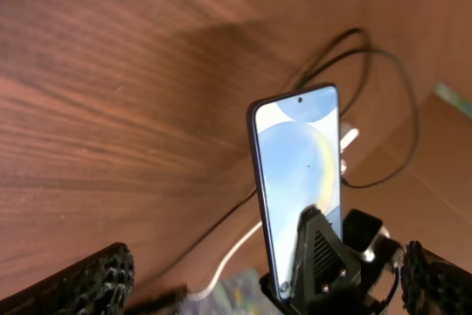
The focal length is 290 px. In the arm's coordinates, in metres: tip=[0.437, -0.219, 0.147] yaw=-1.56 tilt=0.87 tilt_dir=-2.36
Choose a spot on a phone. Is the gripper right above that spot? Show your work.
Phone: at (292, 119)
Spot straight below the gripper: (92, 29)
Error right in the image ≈ 0.070 m
Error up in the image ≈ -0.043 m
Image right, in the arm's axes = (cos(yaw), sin(yaw)) = (cos(-1.56), sin(-1.56)) = (0.011, -1.000)
Image up, in the arm's axes = (-sin(yaw), cos(yaw)) = (1.000, 0.011)
Move = error right × image right + error up × image up = 0.070 × (0.011, -1.000) + (-0.043) × (1.000, 0.011) = (-0.042, -0.070) m
New position = tip + move = (0.437, -0.219) + (-0.042, -0.070) = (0.395, -0.289) m
Distance to move = √((-0.042)² + (-0.070)²) = 0.082 m
Lined up (within 0.02 m)? 0.082 ≥ 0.02, so no
